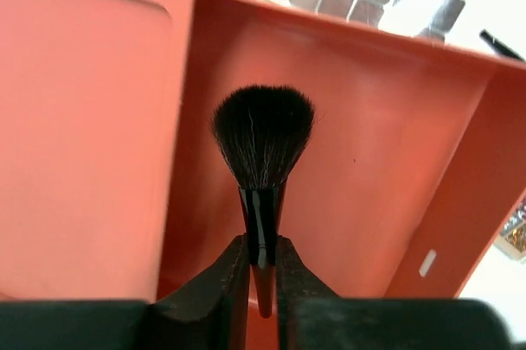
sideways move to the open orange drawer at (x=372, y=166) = Right 6 centimeters.
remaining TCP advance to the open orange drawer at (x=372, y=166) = 5 centimeters.
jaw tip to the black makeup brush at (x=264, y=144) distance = 6 centimeters.
